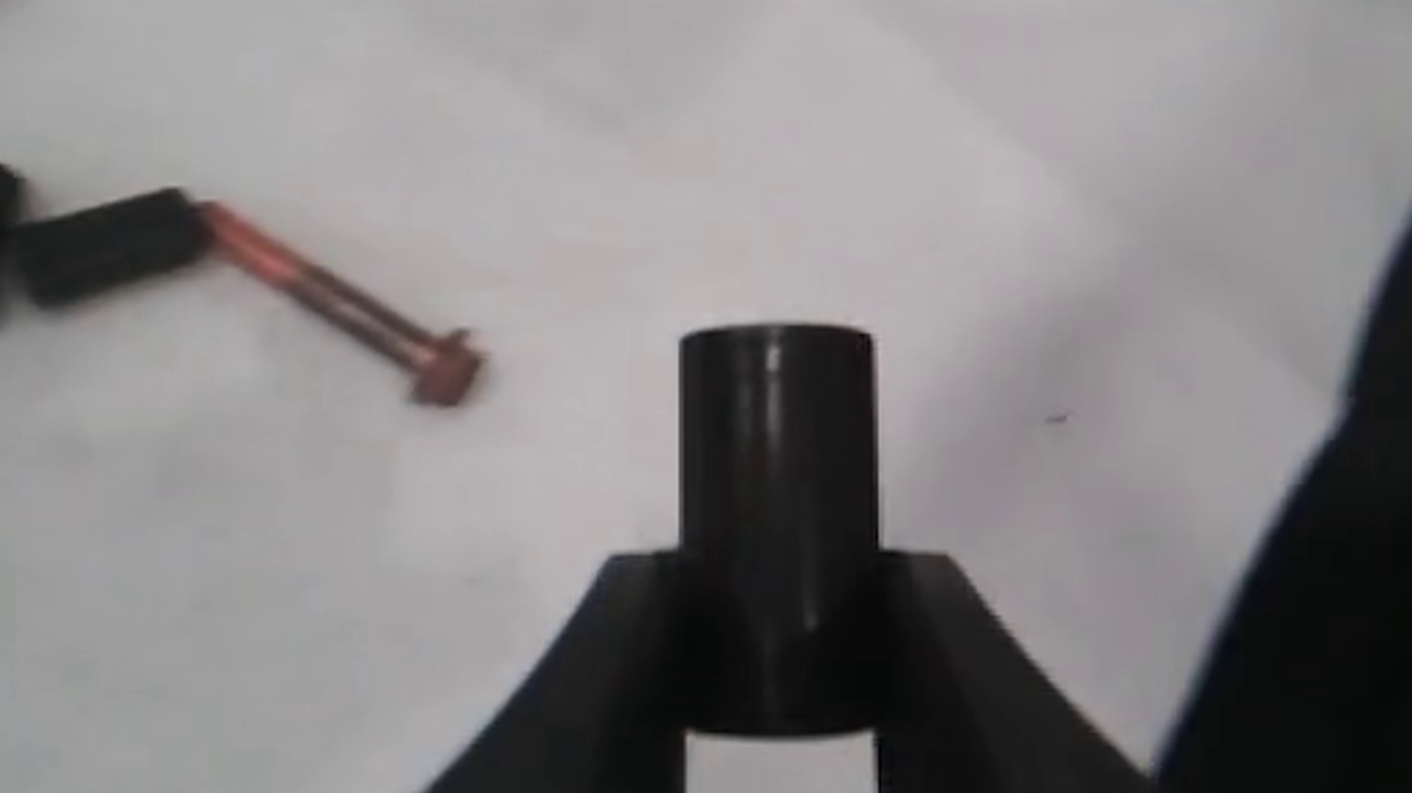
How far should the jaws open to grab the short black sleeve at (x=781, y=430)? 1.7 centimetres
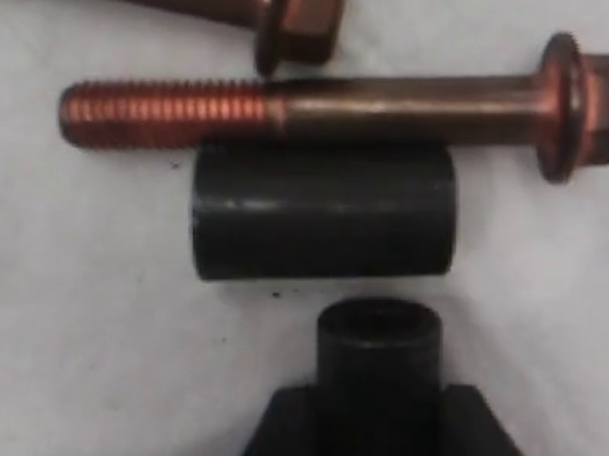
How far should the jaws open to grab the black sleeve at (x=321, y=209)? 1.8 centimetres
